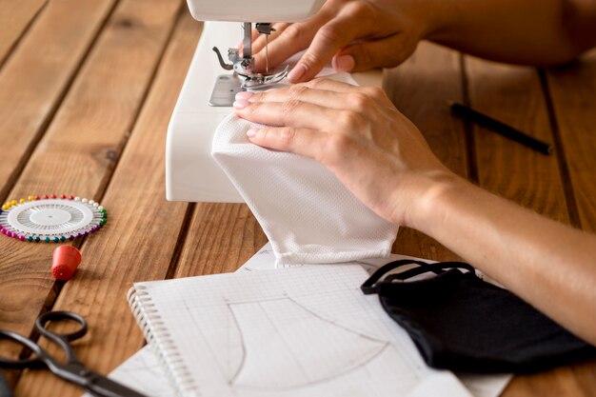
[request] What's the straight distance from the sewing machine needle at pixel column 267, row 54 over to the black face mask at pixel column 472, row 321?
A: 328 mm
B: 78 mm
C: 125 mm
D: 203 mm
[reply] A
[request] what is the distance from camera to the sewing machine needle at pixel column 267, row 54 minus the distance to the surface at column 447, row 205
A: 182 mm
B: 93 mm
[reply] A
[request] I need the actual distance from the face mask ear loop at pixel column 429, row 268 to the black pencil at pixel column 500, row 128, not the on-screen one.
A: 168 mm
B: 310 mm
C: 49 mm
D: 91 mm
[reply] B
